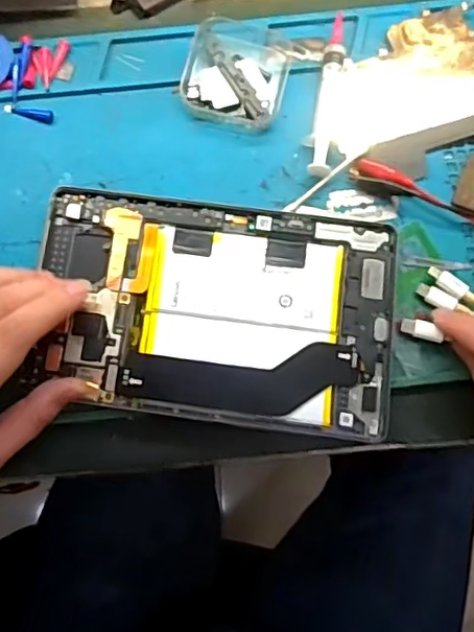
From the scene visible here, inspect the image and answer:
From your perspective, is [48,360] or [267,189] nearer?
[48,360]

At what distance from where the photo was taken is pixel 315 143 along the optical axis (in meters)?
0.39

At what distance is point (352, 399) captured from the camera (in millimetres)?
356

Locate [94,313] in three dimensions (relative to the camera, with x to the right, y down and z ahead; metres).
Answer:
(-0.083, -0.001, 0.358)

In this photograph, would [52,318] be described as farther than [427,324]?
No

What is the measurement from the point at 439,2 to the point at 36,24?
0.27 metres

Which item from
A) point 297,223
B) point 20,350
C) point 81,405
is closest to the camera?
point 20,350

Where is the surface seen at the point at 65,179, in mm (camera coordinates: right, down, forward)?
(-108, -86, 386)

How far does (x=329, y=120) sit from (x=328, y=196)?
48mm

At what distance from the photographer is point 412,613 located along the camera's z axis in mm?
582

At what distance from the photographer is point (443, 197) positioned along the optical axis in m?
0.40

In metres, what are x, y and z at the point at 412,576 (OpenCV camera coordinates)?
(0.162, 0.242, 0.597)

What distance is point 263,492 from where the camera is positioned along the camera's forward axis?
1093 mm

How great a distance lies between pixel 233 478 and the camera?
3.758 ft

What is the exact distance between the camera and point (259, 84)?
0.40m

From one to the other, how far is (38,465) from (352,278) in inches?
8.33

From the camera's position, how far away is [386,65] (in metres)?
0.41

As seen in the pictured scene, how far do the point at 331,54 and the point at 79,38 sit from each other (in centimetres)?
16.3

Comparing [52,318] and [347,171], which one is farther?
[347,171]

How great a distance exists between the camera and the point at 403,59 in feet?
1.36

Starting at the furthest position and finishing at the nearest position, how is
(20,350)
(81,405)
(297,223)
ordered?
(297,223), (81,405), (20,350)

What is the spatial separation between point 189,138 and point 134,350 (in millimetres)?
141

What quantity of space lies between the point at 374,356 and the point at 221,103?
18.2cm
